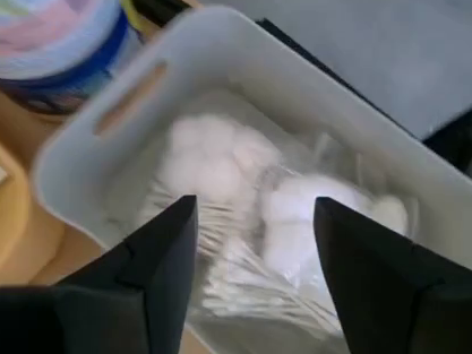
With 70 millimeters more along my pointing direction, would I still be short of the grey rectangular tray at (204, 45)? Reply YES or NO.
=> YES
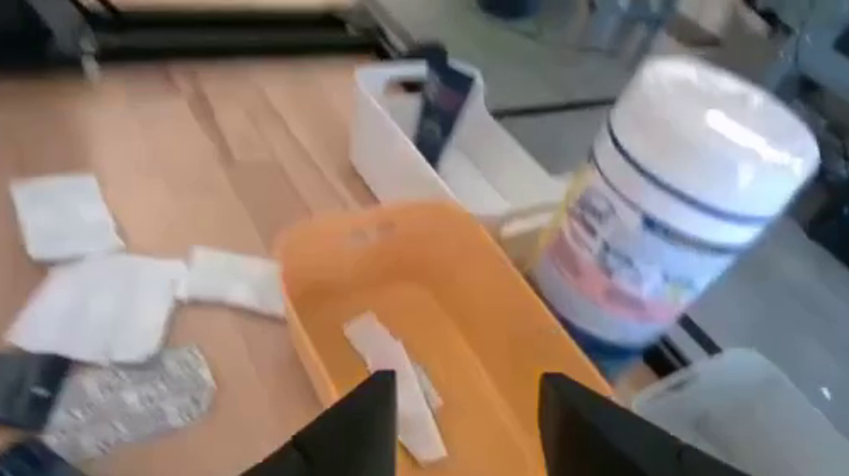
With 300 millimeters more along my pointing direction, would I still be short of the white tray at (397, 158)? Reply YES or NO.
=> YES
